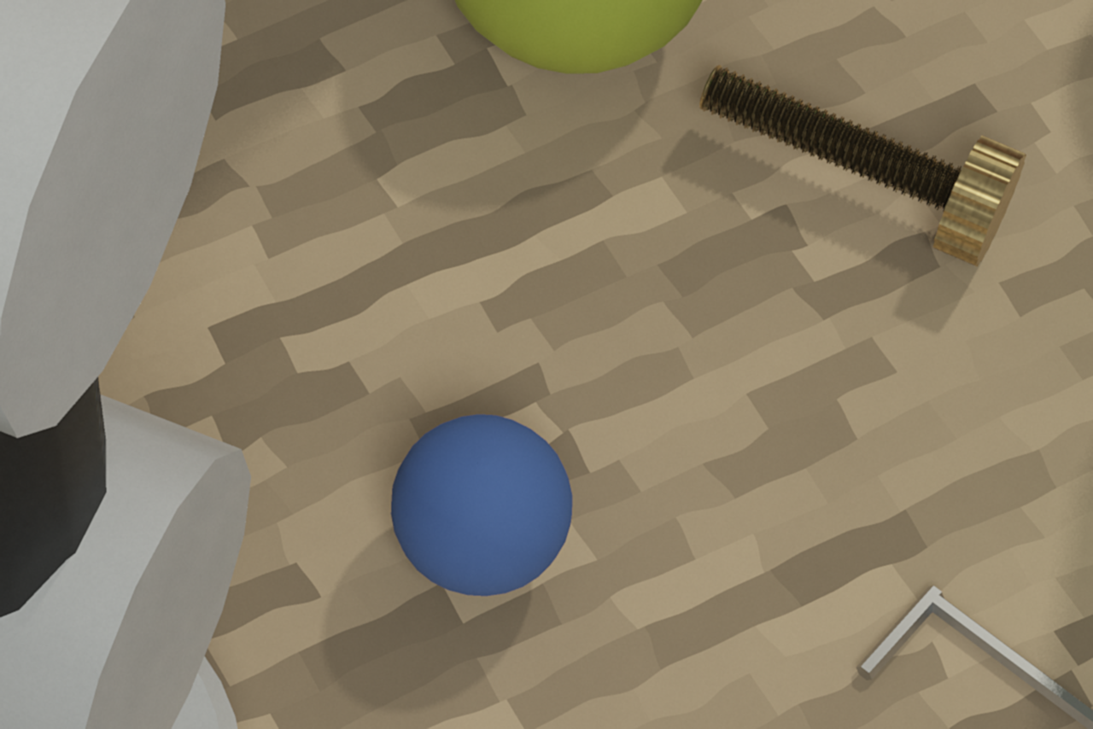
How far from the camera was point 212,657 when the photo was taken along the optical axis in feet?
2.602

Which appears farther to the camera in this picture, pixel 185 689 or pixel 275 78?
pixel 275 78

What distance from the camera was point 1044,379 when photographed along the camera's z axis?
840 millimetres

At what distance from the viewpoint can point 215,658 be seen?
0.793 metres

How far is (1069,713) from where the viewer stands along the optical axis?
0.794 metres

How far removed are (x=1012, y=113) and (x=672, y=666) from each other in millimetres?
172

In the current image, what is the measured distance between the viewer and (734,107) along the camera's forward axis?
0.855 m

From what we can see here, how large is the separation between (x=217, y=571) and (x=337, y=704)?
0.398 ft

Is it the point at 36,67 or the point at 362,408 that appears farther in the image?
the point at 362,408

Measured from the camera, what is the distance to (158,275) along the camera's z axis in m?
0.842

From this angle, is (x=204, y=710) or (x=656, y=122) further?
(x=656, y=122)

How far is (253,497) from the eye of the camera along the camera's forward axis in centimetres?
81.4

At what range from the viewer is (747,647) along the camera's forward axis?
80.1cm

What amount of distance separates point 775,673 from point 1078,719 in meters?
0.067

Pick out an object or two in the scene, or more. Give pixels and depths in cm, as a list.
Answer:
- bolt (882, 160): 84.7 cm

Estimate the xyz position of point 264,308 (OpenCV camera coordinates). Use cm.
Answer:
(-6.5, -1.3, 83.9)

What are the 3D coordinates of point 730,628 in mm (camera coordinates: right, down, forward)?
(41, 59, 803)

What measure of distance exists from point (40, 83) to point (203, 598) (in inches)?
7.93
